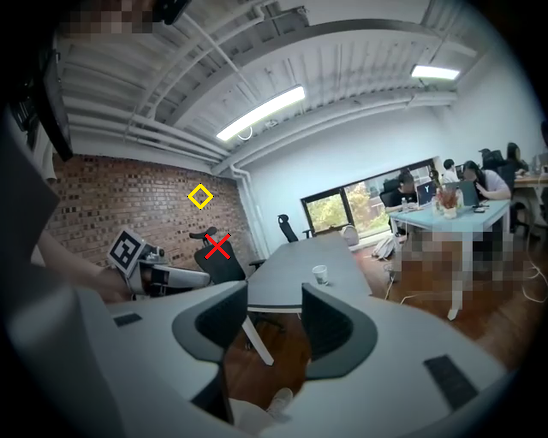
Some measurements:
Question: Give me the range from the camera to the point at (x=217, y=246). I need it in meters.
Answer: 1.35 m.

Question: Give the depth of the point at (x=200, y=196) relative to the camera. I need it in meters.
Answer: 1.95 m.

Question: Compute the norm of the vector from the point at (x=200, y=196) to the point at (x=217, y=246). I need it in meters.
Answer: 1.07 m.

